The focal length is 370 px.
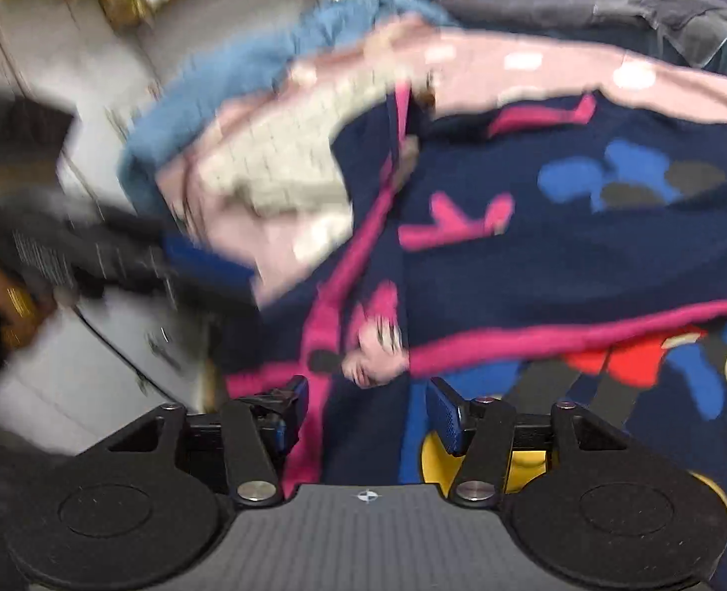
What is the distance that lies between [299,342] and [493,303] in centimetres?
12.1

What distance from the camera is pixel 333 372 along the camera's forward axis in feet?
0.682

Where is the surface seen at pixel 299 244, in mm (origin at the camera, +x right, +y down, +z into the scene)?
(-56, -45, 322)

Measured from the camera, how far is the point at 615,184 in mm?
237

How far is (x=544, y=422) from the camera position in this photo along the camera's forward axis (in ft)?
0.263

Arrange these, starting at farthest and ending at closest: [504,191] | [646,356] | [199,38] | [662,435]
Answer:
[199,38], [504,191], [646,356], [662,435]

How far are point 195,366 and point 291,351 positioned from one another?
1.108 metres

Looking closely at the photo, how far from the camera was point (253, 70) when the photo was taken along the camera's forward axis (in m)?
0.704

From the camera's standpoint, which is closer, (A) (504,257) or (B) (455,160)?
(A) (504,257)

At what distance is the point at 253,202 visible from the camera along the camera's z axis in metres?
0.369

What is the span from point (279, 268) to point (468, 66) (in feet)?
1.621

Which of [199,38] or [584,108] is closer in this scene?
[584,108]

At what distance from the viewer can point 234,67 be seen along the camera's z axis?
69.2cm

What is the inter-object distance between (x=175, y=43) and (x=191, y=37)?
3.42 inches

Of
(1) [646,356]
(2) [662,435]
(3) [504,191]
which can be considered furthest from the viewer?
(3) [504,191]

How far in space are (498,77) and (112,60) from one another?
1547 mm

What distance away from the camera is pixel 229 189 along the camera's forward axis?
0.403 metres

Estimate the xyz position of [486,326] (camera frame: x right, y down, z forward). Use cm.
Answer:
(6.7, 1.7, 19.6)

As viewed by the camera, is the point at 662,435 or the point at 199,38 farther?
the point at 199,38

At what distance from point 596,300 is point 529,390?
6.7cm

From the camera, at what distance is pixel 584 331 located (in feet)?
0.547

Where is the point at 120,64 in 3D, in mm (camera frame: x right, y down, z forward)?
(-1066, -997, 1120)

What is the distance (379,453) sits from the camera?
0.166 m
